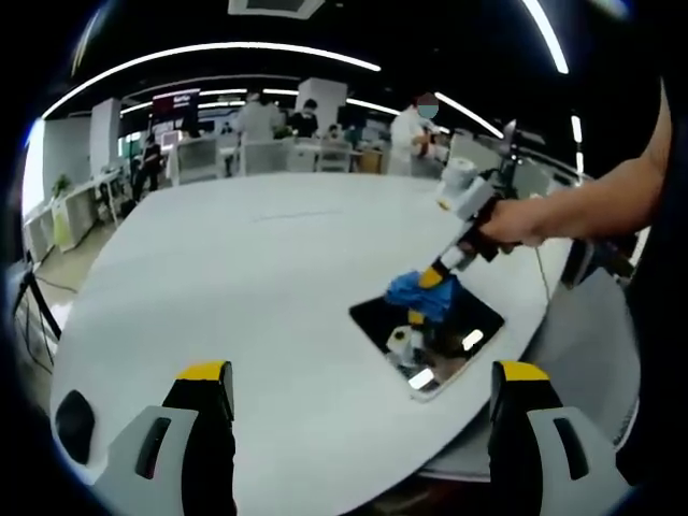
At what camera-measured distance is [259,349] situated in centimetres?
24.0

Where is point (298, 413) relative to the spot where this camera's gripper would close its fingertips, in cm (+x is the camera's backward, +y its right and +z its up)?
(-5.8, -5.2, -9.7)

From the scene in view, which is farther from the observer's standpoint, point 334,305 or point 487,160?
point 487,160

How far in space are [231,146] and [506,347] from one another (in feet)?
9.72

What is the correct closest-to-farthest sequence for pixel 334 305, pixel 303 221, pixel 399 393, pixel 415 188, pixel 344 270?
pixel 399 393 < pixel 334 305 < pixel 344 270 < pixel 303 221 < pixel 415 188

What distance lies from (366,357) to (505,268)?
19.01 inches

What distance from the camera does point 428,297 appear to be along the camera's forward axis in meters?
0.33

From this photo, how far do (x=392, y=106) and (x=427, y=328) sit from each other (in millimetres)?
5214

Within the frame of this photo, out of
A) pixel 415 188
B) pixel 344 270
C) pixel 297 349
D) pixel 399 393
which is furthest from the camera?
pixel 415 188

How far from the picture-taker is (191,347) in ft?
0.71

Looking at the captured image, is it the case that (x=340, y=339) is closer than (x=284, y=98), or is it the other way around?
(x=340, y=339)

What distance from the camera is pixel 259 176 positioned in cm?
102.9

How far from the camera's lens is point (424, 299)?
0.33m

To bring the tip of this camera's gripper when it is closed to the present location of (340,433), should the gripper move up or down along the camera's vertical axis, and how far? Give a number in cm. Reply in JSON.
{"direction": "down", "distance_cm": 11.1}

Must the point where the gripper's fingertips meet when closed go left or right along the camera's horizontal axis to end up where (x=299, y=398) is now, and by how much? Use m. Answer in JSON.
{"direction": "left", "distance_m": 0.053}

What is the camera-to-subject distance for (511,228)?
0.24m

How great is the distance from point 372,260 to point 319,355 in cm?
24.3

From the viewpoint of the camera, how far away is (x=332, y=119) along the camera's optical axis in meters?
3.89

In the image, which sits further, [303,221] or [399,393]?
[303,221]

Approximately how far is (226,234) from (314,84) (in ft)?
14.70

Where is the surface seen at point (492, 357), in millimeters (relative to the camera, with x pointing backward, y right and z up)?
(-261, 198, -136)

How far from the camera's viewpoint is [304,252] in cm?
44.6

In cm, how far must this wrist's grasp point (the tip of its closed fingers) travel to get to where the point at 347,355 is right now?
14.3

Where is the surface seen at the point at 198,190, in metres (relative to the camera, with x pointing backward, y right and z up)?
(-0.780, -0.672, 0.308)

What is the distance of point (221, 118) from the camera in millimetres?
2955

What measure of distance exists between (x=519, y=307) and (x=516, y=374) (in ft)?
1.28

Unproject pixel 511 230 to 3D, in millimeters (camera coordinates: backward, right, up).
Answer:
(-240, 201, 41)
